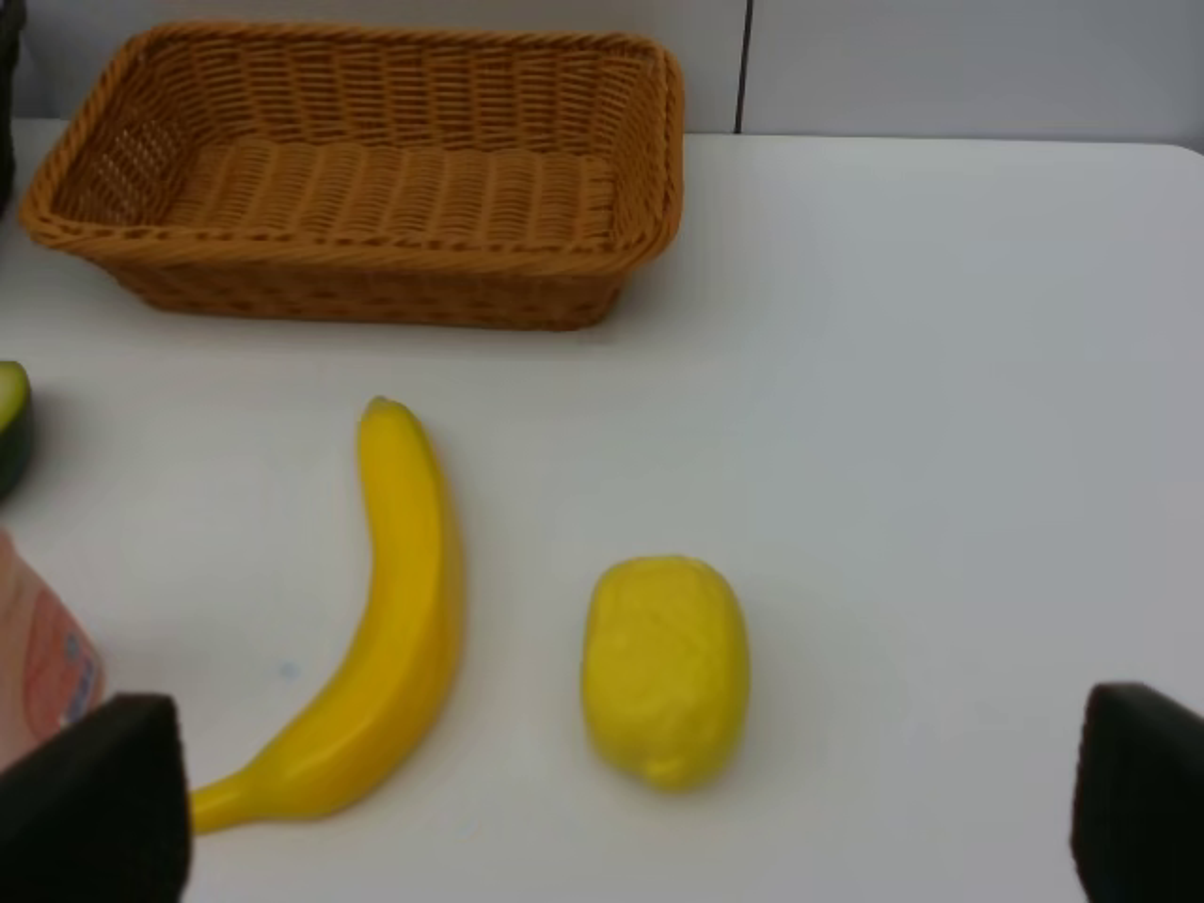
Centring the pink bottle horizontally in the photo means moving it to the right.
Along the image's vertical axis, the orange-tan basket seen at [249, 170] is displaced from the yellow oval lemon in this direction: up.
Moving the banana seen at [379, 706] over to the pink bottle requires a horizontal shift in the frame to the left.
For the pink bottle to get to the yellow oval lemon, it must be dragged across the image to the right.
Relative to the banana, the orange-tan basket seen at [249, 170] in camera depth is farther.
